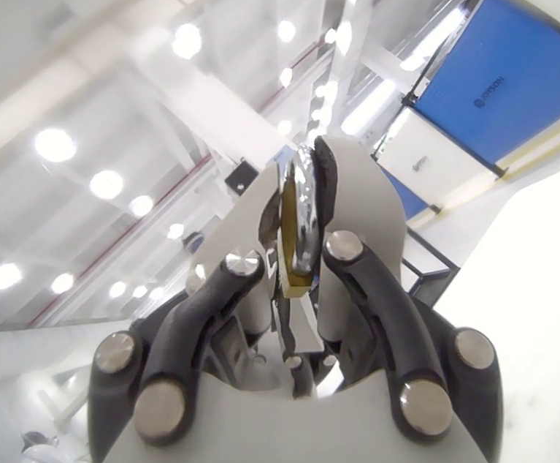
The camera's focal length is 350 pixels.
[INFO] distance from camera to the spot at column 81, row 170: 442 cm
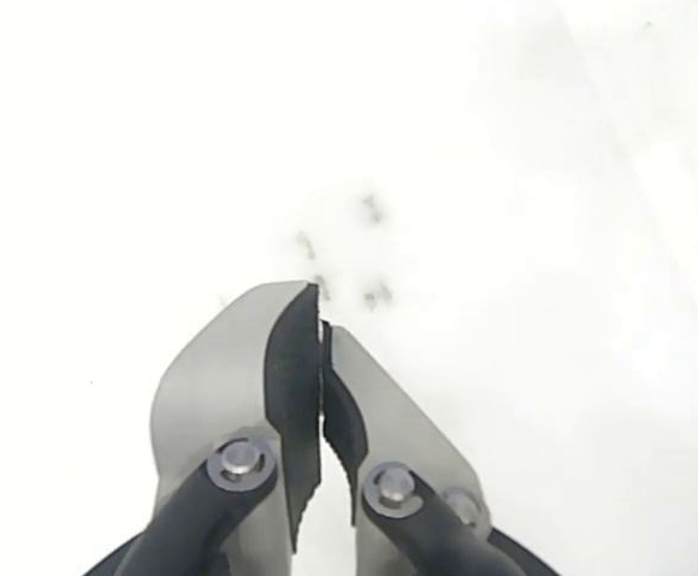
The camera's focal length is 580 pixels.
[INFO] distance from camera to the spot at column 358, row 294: 19 cm
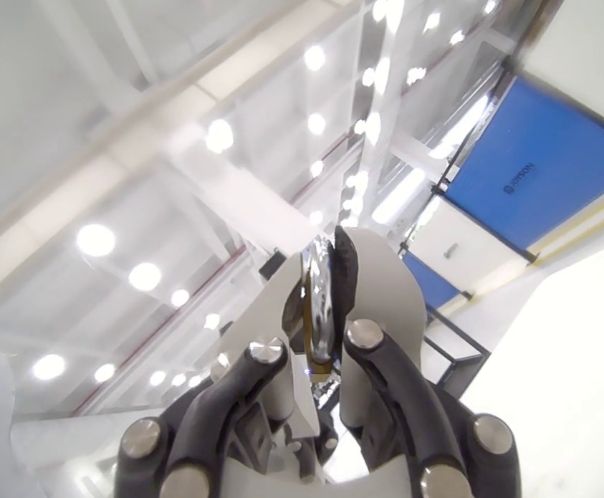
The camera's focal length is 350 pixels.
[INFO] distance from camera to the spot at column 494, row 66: 626 cm
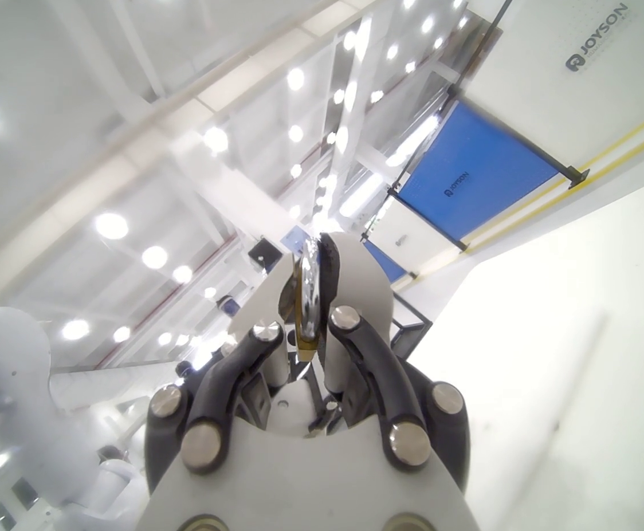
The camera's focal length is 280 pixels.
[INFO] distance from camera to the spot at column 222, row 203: 373 cm
